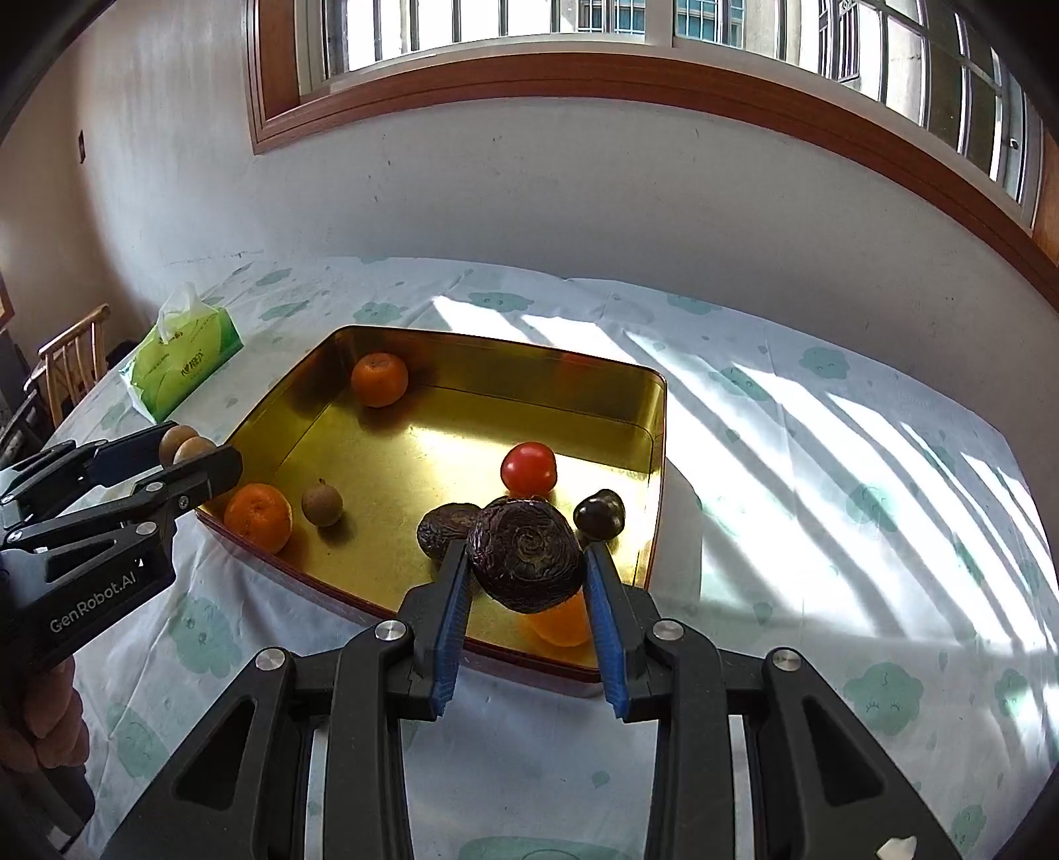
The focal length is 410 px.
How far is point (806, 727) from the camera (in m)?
0.04
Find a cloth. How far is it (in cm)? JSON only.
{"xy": [844, 515], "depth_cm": 21.3}
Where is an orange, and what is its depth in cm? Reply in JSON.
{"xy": [259, 512], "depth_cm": 18.2}
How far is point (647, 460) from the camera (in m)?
0.25
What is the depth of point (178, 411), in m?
0.29
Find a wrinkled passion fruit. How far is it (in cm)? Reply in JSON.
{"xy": [523, 548], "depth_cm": 10.9}
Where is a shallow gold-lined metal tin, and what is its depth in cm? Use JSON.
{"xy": [480, 395], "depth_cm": 28.9}
